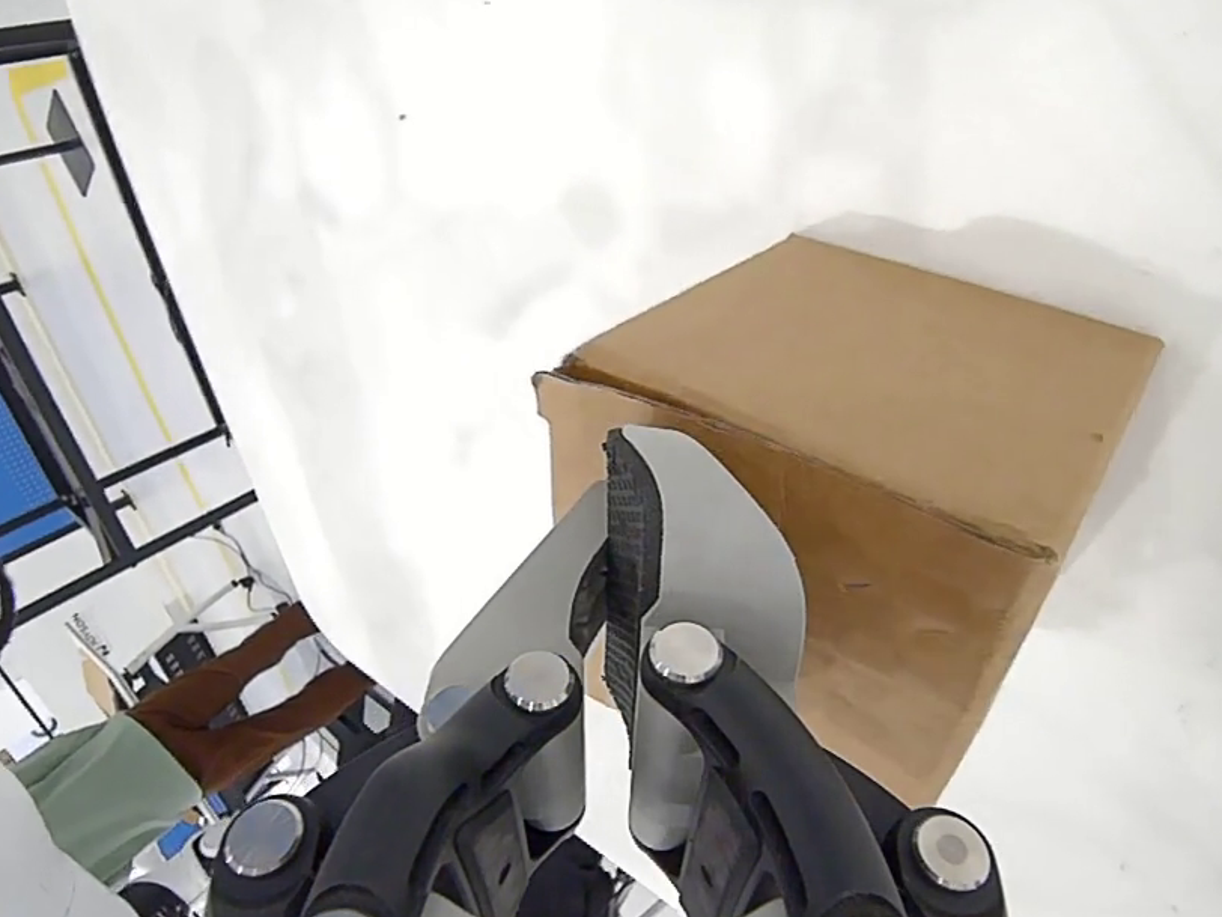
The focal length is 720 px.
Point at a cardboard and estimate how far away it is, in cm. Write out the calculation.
Pixel: (927, 434)
Opposite edges: (583, 346), (1050, 580)
Size in pixels = sqrt((1050 - 583)**2 + (580 - 346)**2) = 522 px
Physical size ~ 8.8 cm
Depth = focal length * physical size / size in pixels = 720 * 8.8 / 522 = 12.1 cm
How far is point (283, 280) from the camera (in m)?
0.350
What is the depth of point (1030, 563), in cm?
9.2
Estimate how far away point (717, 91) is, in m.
0.165
